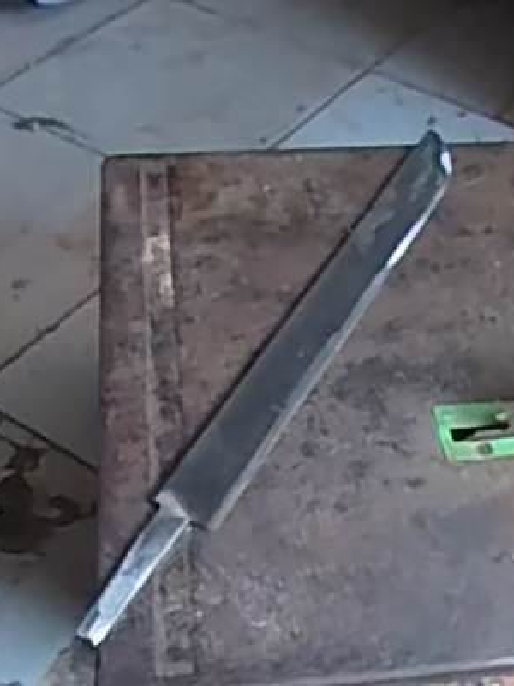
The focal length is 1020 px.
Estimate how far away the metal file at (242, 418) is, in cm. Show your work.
Edge pixels: (446, 147), (90, 645)
Physical size ≈ 30.4 cm
Apparent size = √((446 - 90)² + (645 - 147)²) = 612 px
Distance = focal length × physical size / apparent size = 1020 × 30.4 / 612 = 50.7 cm
